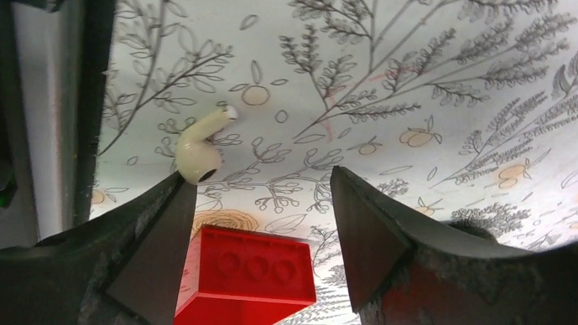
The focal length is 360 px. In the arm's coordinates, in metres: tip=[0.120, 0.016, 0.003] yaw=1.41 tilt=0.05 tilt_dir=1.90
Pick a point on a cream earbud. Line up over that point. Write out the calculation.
Cream earbud: pixel (197, 153)
Going straight down, the gripper lands at: (262, 167)
Gap right in the image ≈ -0.023 m
Gap up in the image ≈ 0.020 m
Image right, in the arm's axes = (cos(yaw), sin(yaw)) = (cos(1.41), sin(1.41)) = (0.160, 0.987)
Image up, in the arm's axes = (-sin(yaw), cos(yaw)) = (-0.987, 0.160)
Move = gap right × image right + gap up × image up = -0.023 × (0.160, 0.987) + 0.020 × (-0.987, 0.160) = (-0.023, -0.020) m
New position = tip + move = (0.120, 0.016) + (-0.023, -0.020) = (0.097, -0.004) m
Distance to move = √((-0.023)² + (-0.020)²) = 0.030 m
Already lined up (within 0.02 m)? 0.030 ≥ 0.02, so no
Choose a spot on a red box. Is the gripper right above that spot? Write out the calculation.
Red box: pixel (247, 278)
Going straight down, the gripper lands at: (262, 167)
Gap right in the image ≈ -0.009 m
Gap up in the image ≈ -0.061 m
Image right, in the arm's axes = (cos(yaw), sin(yaw)) = (cos(1.41), sin(1.41)) = (0.160, 0.987)
Image up, in the arm's axes = (-sin(yaw), cos(yaw)) = (-0.987, 0.160)
Move = gap right × image right + gap up × image up = -0.009 × (0.160, 0.987) + (-0.061) × (-0.987, 0.160) = (0.059, -0.019) m
New position = tip + move = (0.120, 0.016) + (0.059, -0.019) = (0.179, -0.003) m
Distance to move = √(0.059² + (-0.019)²) = 0.062 m
Lined up (within 0.02 m)? 0.062 ≥ 0.02, so no
